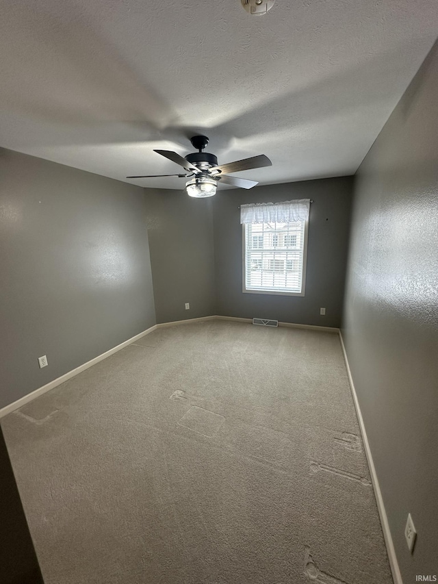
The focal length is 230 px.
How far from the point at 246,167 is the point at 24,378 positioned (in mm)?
2877

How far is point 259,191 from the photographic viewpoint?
3.87 metres

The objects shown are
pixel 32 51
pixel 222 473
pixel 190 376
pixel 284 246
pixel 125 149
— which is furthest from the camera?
pixel 284 246

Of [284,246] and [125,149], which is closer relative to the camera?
[125,149]

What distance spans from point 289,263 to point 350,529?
3.24 meters

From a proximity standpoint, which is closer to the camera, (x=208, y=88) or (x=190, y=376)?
(x=208, y=88)

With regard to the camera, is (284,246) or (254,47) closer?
(254,47)

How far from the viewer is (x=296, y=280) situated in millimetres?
3949

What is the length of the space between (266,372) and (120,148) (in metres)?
2.74

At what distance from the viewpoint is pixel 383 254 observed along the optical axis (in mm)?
1577

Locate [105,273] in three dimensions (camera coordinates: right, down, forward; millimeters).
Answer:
(-1540, -250, 3166)

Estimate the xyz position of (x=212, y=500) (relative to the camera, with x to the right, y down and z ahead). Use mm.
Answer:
(-39, 1255, 1413)

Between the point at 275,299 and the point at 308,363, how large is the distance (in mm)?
1448

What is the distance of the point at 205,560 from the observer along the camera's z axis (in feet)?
3.76

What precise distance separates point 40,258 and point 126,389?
5.36 feet

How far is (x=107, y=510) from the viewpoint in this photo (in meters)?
1.38

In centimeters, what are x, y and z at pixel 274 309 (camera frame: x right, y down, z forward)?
(99, 32, 417)

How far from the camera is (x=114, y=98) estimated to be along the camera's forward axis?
1.37 m

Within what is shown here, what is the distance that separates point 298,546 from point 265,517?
0.62ft

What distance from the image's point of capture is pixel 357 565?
1116 millimetres

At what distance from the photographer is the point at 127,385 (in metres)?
2.57

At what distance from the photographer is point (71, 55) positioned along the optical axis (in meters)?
1.07

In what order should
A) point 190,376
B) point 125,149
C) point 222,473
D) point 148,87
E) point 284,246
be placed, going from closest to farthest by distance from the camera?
point 148,87, point 222,473, point 125,149, point 190,376, point 284,246
